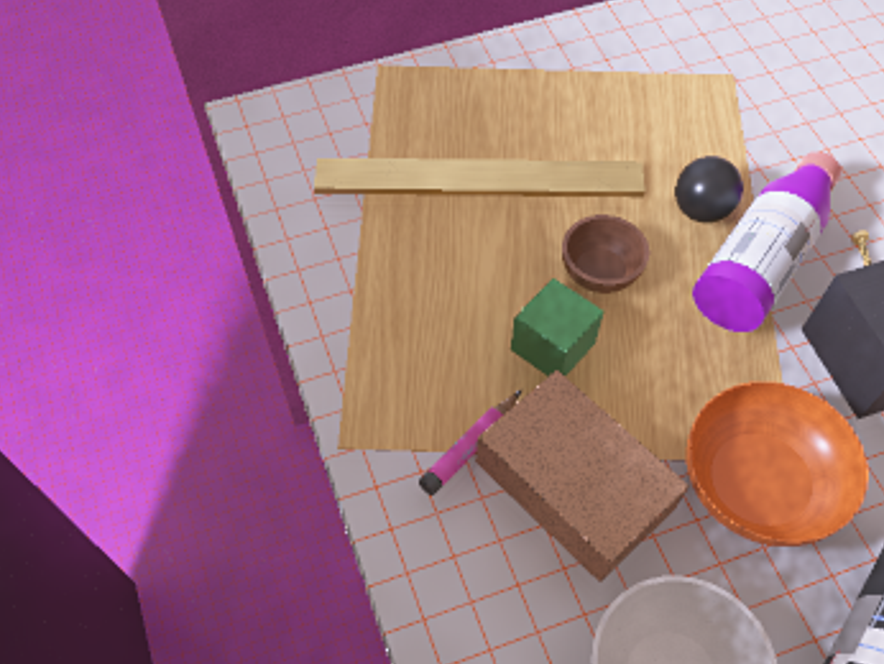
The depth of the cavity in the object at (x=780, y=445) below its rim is 0.03 metres.
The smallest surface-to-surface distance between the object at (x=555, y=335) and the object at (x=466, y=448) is 0.02 metres.
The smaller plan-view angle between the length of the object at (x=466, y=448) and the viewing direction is 42 degrees.
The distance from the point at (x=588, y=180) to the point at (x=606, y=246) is 0.06 metres.
